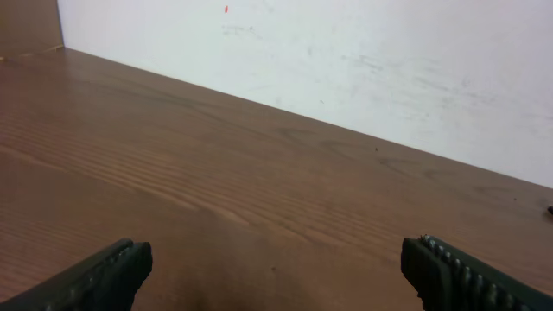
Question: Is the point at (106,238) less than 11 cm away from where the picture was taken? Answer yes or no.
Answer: no

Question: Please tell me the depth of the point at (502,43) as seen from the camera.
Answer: 50.1 cm

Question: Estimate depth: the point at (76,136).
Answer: 37.6 cm

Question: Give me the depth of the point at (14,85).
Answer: 44.4 cm

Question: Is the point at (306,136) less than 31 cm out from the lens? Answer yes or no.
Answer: no

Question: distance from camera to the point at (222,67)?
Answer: 59.0 cm

